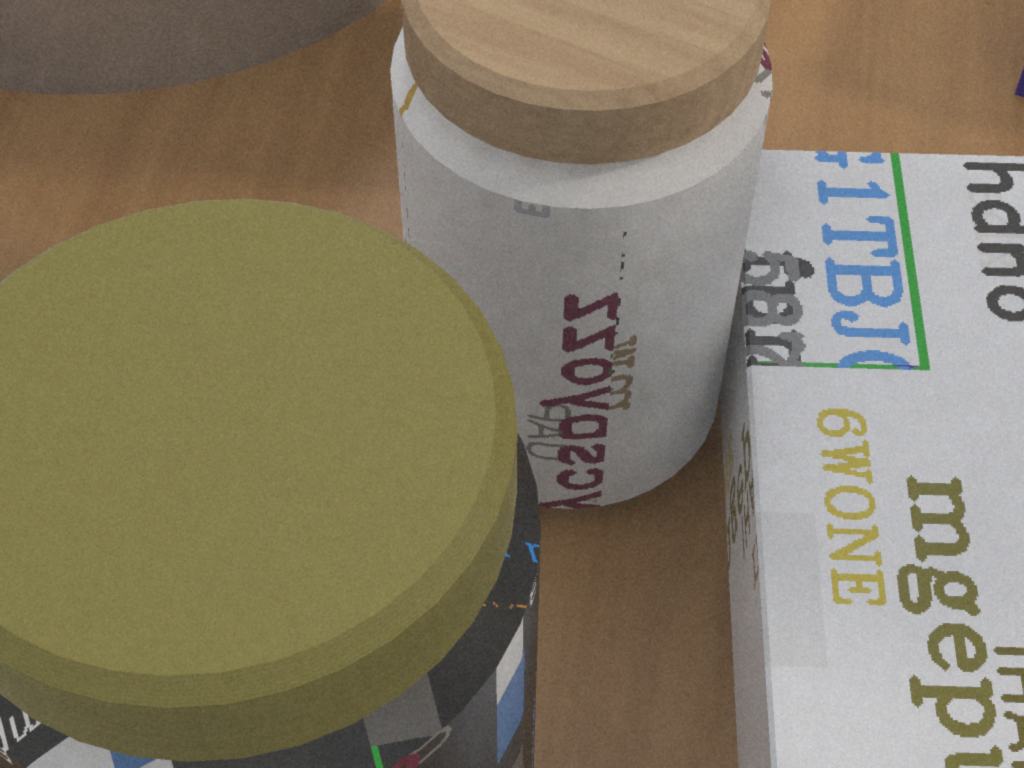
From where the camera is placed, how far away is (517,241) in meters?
0.260

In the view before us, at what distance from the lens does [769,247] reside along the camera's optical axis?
0.315 metres

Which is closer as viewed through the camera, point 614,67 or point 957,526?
point 614,67

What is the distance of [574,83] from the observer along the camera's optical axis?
0.239 m

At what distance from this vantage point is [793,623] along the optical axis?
0.878 ft

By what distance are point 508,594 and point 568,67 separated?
0.102 meters

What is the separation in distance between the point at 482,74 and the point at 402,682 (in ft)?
0.379

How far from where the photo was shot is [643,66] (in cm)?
24.1

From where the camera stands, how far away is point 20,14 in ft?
1.231

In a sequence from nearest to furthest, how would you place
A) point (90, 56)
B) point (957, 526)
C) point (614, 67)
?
point (614, 67), point (957, 526), point (90, 56)

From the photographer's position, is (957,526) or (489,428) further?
(957,526)

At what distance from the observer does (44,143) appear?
0.386m

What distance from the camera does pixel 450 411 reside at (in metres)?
0.156

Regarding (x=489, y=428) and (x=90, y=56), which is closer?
(x=489, y=428)

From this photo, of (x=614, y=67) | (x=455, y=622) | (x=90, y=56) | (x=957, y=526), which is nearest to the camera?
(x=455, y=622)

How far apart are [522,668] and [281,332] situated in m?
0.044

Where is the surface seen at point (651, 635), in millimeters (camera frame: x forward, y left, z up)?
(310, -26, -47)

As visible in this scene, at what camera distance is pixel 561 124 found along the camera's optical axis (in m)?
0.241

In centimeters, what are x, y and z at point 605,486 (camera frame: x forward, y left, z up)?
(31.5, -1.8, -1.9)

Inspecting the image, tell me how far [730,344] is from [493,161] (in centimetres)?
9.0

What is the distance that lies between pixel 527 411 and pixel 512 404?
13.8 cm

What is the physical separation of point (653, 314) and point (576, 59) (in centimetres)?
5.1

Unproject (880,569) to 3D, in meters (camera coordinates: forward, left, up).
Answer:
(0.273, -0.061, -0.031)
